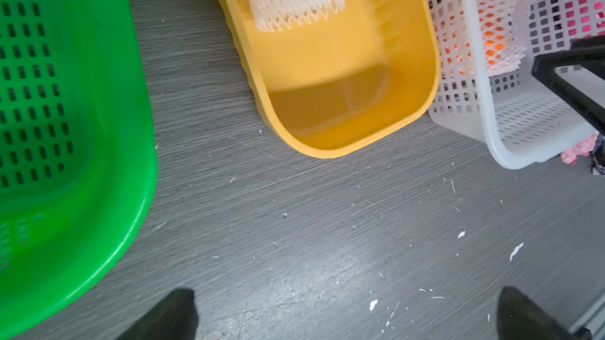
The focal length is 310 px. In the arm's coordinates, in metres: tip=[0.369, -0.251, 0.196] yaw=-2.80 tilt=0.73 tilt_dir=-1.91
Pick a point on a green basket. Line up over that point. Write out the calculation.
Green basket: at (21, 152)
Where the gripper would land: (229, 215)
Gap right in the image ≈ -0.123 m
Gap up in the image ≈ 0.047 m
Image right, in the arm's axes = (cos(yaw), sin(yaw)) = (cos(-2.80), sin(-2.80)) = (-0.942, -0.335)
Image up, in the arm's axes = (-sin(yaw), cos(yaw)) = (0.335, -0.942)
Move = gap right · image right + gap up · image up = -0.123 · (-0.942, -0.335) + 0.047 · (0.335, -0.942) = (0.132, -0.003) m
Target = tip + move = (0.369, -0.251) + (0.132, -0.003) = (0.501, -0.254) m
Length of the move = √(0.132² + (-0.003)²) = 0.132 m
Lined up to begin with (within 0.02 m)? 0.132 ≥ 0.02, so no
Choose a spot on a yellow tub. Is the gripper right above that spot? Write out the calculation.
Yellow tub: at (344, 75)
Where the gripper would land: (229, 215)
Gap right in the image ≈ 0.099 m
Gap up in the image ≈ 0.115 m
Image right, in the arm's axes = (cos(yaw), sin(yaw)) = (cos(-2.80), sin(-2.80)) = (-0.942, -0.335)
Image up, in the arm's axes = (-sin(yaw), cos(yaw)) = (0.335, -0.942)
Move = gap right · image right + gap up · image up = 0.099 · (-0.942, -0.335) + 0.115 · (0.335, -0.942) = (-0.055, -0.141) m
Target = tip + move = (0.369, -0.251) + (-0.055, -0.141) = (0.314, -0.392) m
Length of the move = √((-0.055)² + (-0.141)²) = 0.151 m
Lined up (within 0.02 m)? 0.151 ≥ 0.02, so no
